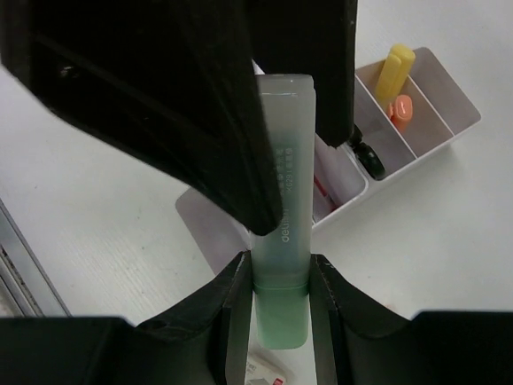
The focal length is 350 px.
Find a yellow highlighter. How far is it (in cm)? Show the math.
Location: (392, 70)
Edge pixels: (382, 71), (403, 81)
Apparent span = sqrt((403 - 382)**2 + (81 - 71)**2) = 23 px
True span ~ 2.1 cm
Depth = focal length * true span / apparent span = 350 * 2.1 / 23 = 32.0 cm
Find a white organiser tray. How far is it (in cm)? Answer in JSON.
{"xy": [455, 120], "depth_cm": 35.1}
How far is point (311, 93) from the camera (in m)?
0.118
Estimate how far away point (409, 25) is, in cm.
41.9
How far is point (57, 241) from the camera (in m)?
0.397
